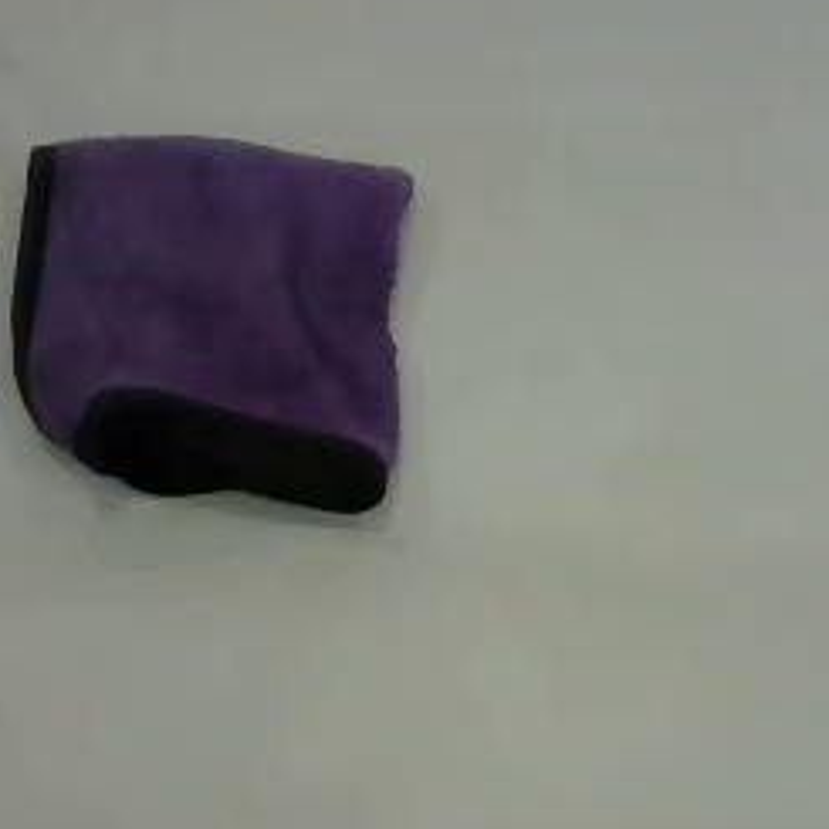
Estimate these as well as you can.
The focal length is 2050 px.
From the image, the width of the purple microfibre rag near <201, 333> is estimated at 10.7 cm.
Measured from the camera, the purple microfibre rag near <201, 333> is 58.4 cm away.
